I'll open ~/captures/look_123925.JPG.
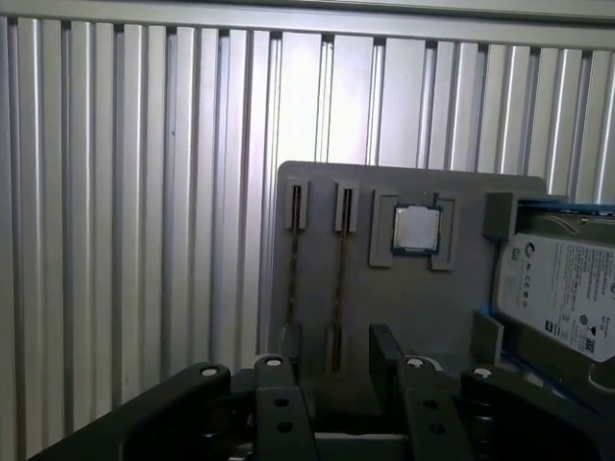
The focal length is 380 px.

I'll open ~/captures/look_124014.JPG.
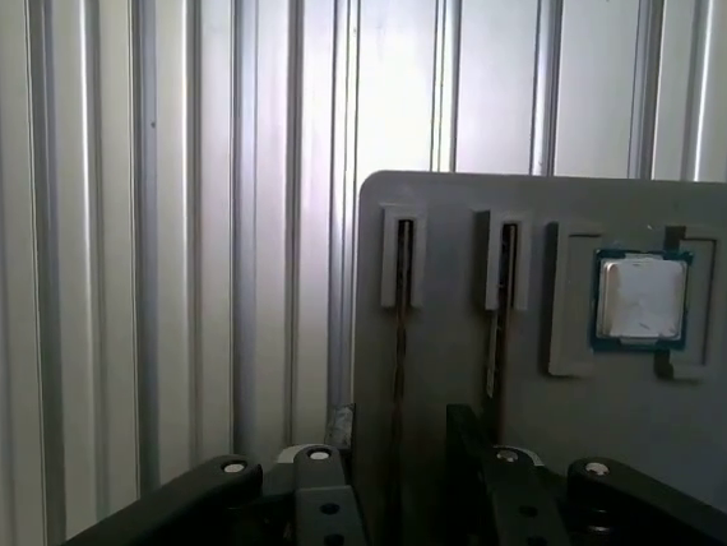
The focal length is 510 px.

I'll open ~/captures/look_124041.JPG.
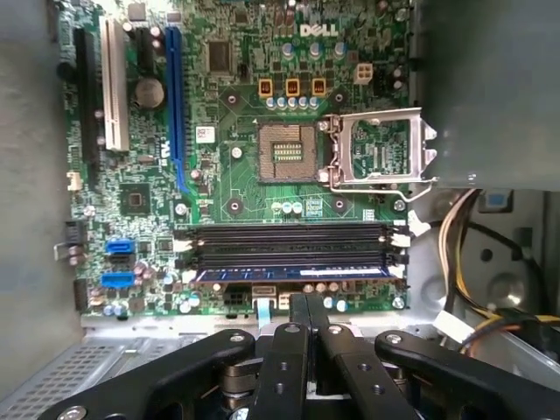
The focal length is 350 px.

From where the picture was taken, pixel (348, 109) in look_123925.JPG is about 288 millimeters away.
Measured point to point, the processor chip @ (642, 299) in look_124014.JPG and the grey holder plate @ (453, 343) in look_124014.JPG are 70 millimeters apart.
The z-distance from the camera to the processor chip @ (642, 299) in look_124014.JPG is 182 millimeters.
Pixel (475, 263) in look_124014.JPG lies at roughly 190 millimeters from the camera.
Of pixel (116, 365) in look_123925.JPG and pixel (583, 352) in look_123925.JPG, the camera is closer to pixel (583, 352) in look_123925.JPG.
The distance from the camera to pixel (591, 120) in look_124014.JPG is 197 millimeters.
